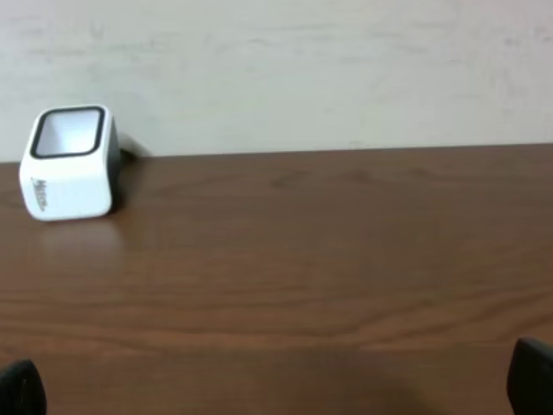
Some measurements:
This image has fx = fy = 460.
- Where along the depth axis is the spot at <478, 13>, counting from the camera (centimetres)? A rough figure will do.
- 53 centimetres
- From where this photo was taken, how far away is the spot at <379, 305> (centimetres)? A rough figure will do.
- 35 centimetres
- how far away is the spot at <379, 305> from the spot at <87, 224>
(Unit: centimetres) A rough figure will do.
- 30 centimetres
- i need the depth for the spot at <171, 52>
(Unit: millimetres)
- 550 millimetres
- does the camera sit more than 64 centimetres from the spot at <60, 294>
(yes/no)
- No
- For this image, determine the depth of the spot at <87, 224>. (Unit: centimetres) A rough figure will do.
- 47 centimetres
